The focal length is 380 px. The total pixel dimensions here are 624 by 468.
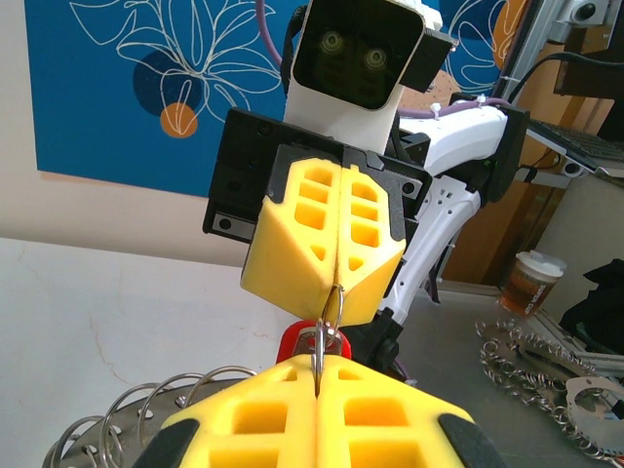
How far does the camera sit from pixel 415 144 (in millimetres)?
306

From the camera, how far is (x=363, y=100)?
160 mm

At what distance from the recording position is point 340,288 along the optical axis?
0.105 metres

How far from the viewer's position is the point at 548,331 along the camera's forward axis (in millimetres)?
816

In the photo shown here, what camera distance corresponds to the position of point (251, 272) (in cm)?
12.8

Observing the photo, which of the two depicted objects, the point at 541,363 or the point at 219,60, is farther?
the point at 541,363

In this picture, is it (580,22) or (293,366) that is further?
(580,22)

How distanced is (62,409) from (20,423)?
0.122ft

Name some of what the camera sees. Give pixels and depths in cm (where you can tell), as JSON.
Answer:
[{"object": "red key", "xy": [295, 340]}, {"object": "paper cup", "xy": [531, 283], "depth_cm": 81.4}]

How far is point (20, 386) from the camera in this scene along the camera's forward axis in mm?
441

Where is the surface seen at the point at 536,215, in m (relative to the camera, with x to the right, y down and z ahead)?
(0.617, -0.048, 1.048)

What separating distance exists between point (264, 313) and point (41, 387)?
32.3 cm

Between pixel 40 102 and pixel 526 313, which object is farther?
pixel 526 313

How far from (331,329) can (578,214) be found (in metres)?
2.812

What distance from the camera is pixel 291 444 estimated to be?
0.057 m

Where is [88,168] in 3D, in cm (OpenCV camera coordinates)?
(-39.9, -11.6, 67.6)

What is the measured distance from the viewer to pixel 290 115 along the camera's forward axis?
0.572ft

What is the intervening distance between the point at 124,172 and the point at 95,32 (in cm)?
22.4
